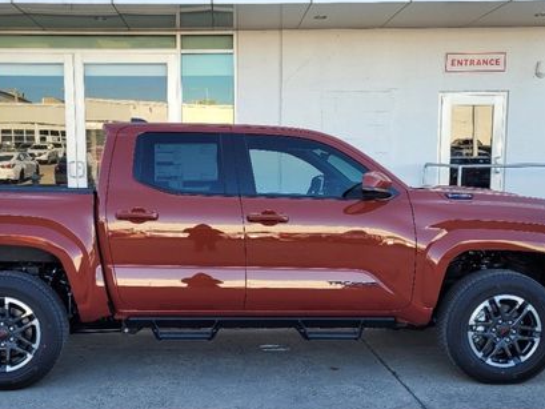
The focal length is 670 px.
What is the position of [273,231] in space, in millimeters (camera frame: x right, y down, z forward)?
(8, 194, 4881)

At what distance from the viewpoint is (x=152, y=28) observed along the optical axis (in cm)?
1024

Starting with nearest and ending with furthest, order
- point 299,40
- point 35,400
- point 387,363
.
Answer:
point 35,400 < point 387,363 < point 299,40

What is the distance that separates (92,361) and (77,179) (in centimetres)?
545

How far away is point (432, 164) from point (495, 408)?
6.21m

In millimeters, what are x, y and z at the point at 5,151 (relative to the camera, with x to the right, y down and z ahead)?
(-4171, -839, 10341)

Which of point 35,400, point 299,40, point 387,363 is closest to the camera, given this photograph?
point 35,400

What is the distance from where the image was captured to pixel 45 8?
9.12 m

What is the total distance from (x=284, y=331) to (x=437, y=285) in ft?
6.74

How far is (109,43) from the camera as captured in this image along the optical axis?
33.9 ft

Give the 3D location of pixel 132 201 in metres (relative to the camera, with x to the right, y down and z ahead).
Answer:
(-1.01, -0.02, 4.82)

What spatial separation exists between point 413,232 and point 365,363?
51.4 inches

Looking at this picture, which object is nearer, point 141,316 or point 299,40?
point 141,316

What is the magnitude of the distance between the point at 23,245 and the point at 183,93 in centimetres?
613

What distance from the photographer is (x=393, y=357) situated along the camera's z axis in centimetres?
579

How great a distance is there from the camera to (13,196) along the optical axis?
4.75 meters

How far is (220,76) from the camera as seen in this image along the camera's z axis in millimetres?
10530

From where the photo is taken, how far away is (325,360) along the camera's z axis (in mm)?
5662

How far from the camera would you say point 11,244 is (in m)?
4.70

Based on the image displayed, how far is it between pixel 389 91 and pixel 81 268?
23.3 feet

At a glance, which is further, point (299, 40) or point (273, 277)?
point (299, 40)

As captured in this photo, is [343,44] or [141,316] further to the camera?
[343,44]

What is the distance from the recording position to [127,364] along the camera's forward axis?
5460 mm
